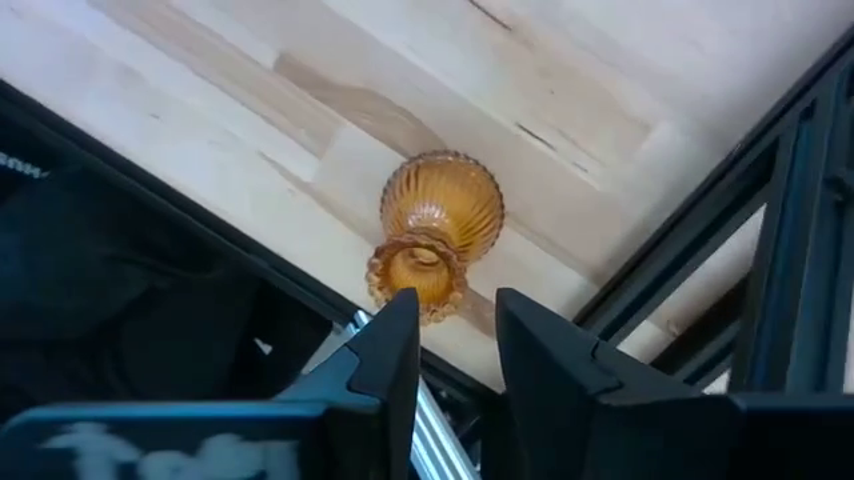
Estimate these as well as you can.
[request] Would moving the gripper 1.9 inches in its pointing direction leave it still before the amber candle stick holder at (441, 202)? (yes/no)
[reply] yes
